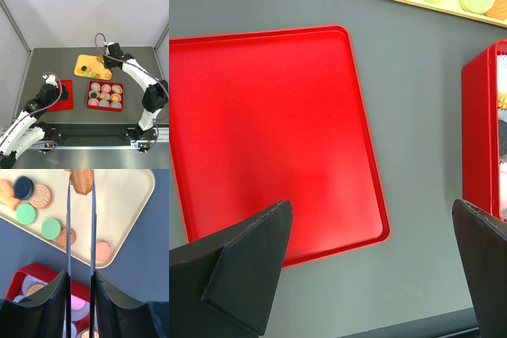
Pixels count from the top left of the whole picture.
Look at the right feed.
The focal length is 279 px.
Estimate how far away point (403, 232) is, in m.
0.322
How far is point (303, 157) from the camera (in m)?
0.304
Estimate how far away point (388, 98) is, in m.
0.330
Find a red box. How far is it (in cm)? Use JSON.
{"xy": [476, 136], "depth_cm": 31.8}
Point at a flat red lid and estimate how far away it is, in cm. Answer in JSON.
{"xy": [267, 136], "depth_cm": 29.7}
